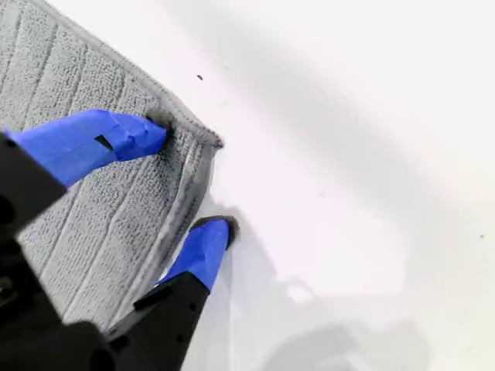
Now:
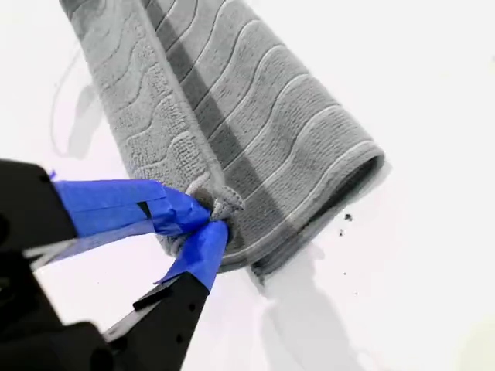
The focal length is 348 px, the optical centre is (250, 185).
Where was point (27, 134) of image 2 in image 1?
out of view
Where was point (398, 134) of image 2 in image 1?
out of view
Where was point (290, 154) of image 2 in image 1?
out of view
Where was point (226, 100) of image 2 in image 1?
out of view
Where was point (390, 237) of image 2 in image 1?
out of view
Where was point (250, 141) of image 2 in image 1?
out of view
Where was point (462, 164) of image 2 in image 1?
out of view
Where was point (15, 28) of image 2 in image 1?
out of view
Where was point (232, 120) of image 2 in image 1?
out of view
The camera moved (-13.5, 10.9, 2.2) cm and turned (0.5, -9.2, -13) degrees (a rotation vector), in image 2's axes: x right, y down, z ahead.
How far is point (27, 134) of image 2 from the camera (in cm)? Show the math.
Same point in image 1: out of view, so can't triangulate
Depth by eye ~ 36.4 cm
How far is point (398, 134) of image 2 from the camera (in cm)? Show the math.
Same point in image 1: out of view, so can't triangulate
Depth by eye ~ 16.5 cm
